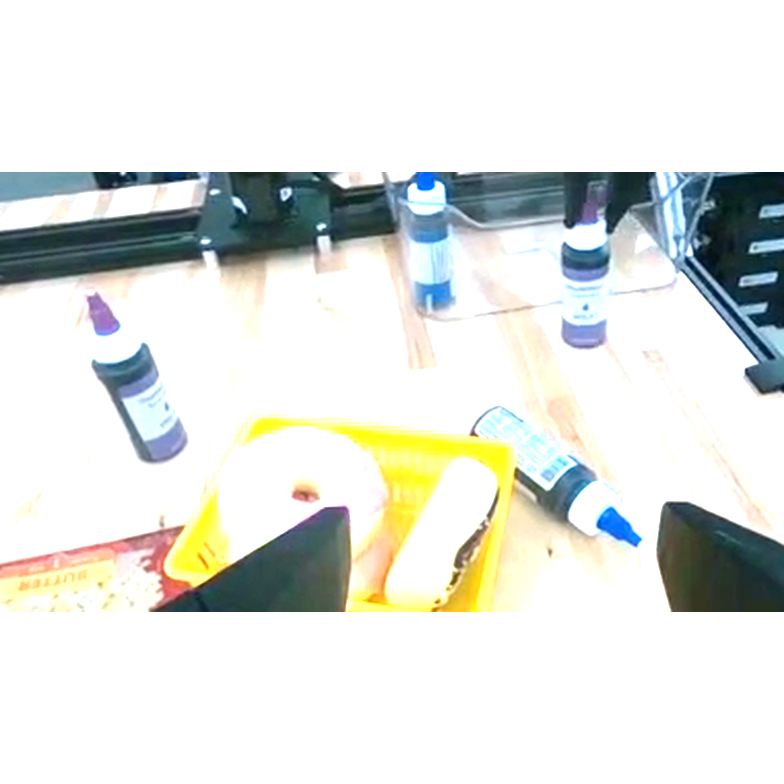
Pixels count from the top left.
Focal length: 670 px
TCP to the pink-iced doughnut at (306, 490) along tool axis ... 21.5 centimeters
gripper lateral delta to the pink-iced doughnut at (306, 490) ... left: 8.6 centimeters
